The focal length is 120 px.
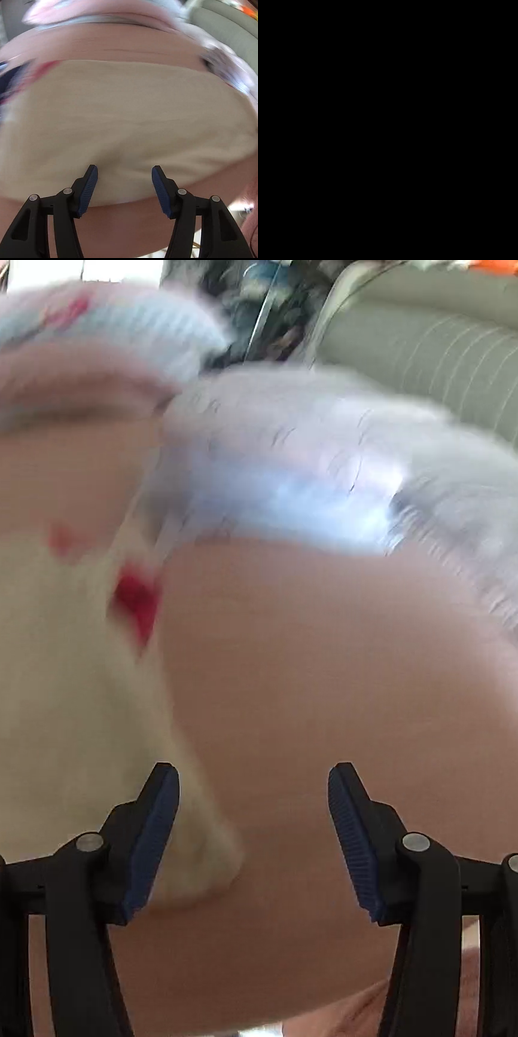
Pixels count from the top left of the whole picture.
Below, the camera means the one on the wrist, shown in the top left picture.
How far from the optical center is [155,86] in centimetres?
23.3

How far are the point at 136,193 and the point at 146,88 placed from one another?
0.184 metres

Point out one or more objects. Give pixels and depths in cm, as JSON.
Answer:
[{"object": "cream garment", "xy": [118, 123], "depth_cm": 17.9}]

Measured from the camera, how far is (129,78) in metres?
0.234

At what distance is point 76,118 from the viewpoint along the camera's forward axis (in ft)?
0.571

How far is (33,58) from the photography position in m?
0.285

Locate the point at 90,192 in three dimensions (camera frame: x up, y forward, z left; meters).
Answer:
(-0.052, 0.087, 0.032)

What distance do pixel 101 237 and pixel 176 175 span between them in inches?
5.43

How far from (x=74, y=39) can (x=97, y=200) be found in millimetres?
547

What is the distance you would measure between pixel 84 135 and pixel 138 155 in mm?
82

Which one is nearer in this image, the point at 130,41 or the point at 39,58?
the point at 39,58

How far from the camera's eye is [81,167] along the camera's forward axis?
14.5cm

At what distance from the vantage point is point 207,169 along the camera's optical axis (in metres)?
0.169

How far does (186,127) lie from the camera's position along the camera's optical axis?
192 mm

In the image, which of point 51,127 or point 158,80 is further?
point 158,80

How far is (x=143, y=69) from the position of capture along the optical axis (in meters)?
0.256

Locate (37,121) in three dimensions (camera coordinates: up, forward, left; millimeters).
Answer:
(16, 168, 159)
